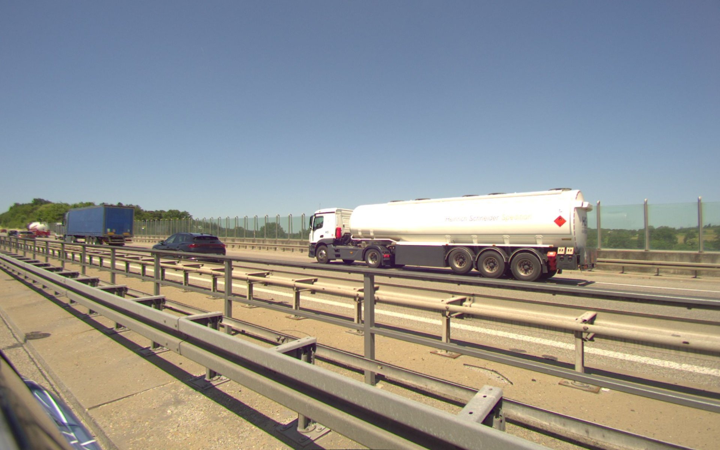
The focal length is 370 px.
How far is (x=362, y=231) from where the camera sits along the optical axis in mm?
19167

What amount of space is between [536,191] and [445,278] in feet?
15.7

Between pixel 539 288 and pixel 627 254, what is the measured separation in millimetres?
2931

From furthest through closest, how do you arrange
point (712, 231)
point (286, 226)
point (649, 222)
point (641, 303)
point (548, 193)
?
point (286, 226) → point (712, 231) → point (548, 193) → point (649, 222) → point (641, 303)

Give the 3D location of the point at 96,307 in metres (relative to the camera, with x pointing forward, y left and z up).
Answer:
(6.75, 4.66, -1.47)

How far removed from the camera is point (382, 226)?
59.6 ft

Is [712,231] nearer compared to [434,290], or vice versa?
[434,290]

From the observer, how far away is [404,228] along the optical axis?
1737cm

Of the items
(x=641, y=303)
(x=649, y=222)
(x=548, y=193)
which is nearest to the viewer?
(x=641, y=303)

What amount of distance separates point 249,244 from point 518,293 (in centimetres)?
880

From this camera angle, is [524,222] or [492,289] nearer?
[492,289]

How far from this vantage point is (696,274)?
55.7 ft

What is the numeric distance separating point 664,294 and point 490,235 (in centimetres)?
553

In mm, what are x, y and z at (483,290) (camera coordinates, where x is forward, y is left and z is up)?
(10972, -3801, -1908)

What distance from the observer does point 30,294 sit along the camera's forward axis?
26.7 ft

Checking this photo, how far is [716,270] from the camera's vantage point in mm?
15688

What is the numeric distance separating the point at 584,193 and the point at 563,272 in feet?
9.49

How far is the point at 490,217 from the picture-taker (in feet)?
48.4

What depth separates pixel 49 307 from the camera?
6802mm

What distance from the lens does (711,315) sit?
7636mm

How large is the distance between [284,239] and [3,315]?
3125 centimetres

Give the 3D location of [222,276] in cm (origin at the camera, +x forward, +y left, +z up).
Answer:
(739, 260, -102)
